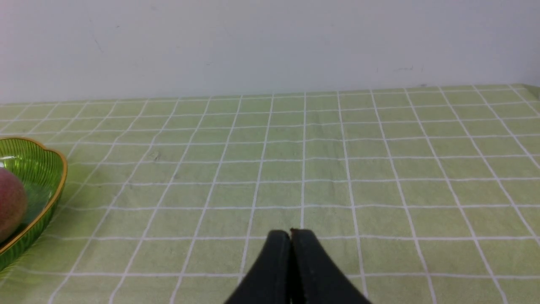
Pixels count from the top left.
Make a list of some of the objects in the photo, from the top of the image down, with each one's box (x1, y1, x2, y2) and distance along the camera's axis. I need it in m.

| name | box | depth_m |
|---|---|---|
| green bowl | [0, 137, 68, 271] | 0.410 |
| red fruit | [0, 167, 28, 243] | 0.339 |

